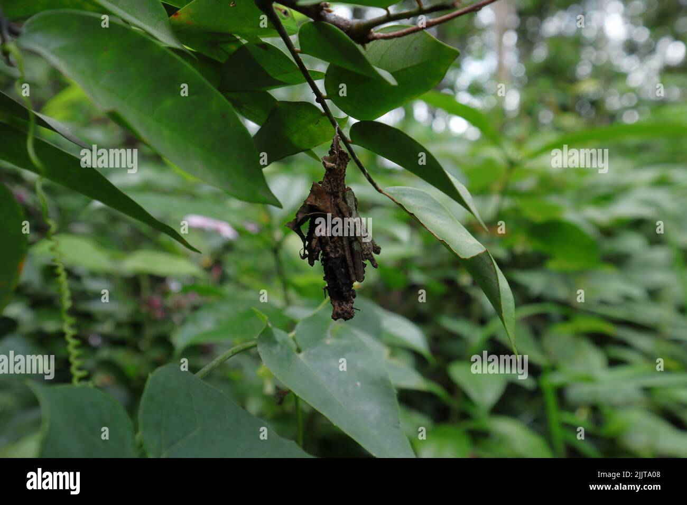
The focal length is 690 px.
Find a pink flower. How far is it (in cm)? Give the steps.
Pixel: (212, 225)
Endpoints: (185, 216), (238, 234)
Size in pixels = sqrt((238 - 185)**2 + (234 - 216)**2) = 56 px
Physical size ~ 3.4 cm
Distance from the camera = focal length * physical size / size in pixels = 690 * 3.4 / 56 = 41.9 cm
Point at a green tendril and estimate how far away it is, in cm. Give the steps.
Pixel: (52, 234)
Endpoints: (13, 45), (79, 380)
Size in pixels = sqrt((79 - 13)**2 + (380 - 45)**2) = 341 px
Physical size ~ 9.7 cm
Distance from the camera = focal length * physical size / size in pixels = 690 * 9.7 / 341 = 19.6 cm
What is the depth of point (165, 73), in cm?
12.1
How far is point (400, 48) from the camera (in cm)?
13.5
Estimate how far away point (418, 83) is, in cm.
13.6
